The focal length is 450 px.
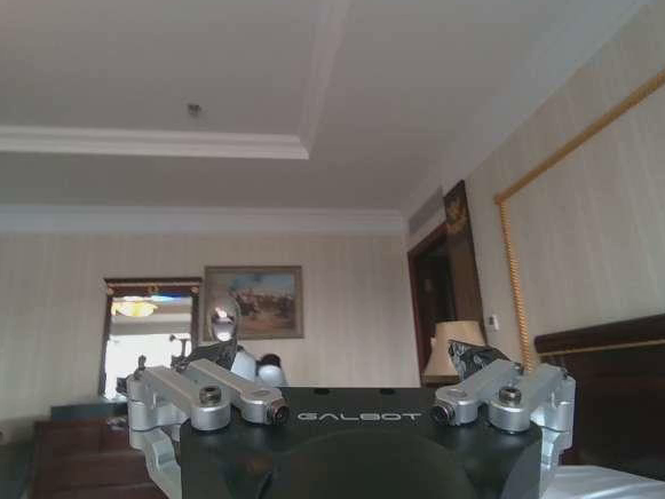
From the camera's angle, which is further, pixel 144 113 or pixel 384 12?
pixel 144 113

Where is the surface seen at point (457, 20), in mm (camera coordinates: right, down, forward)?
(541, -998, 1939)

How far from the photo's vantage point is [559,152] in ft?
6.662

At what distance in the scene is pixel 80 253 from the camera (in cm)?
353.9

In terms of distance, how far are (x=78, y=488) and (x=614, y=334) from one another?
302.0 centimetres

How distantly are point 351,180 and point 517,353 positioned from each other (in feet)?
5.693

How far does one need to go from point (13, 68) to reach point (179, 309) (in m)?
1.958

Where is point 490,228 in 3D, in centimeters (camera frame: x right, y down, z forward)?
(92.6, -12.5, 265.0)

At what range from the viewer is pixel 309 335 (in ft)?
12.082

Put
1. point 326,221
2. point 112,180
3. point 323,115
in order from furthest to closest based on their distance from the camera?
point 326,221 > point 112,180 > point 323,115

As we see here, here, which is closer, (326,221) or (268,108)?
(268,108)

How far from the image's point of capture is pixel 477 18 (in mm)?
1940

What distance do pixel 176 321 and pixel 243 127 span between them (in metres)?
1.616

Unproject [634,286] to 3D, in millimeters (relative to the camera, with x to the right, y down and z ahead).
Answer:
(1100, 136, 1645)

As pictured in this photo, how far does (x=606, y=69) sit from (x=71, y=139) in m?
2.898

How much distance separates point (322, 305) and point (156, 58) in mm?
2258

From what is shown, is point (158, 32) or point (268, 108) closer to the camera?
point (158, 32)

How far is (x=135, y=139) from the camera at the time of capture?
2.834 meters

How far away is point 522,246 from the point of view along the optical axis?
2.328m

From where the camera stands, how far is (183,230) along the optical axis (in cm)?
374.2

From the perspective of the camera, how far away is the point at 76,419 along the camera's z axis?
2.799 meters

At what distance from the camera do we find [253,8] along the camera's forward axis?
1958 mm

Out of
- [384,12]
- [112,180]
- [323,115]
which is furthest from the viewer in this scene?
[112,180]
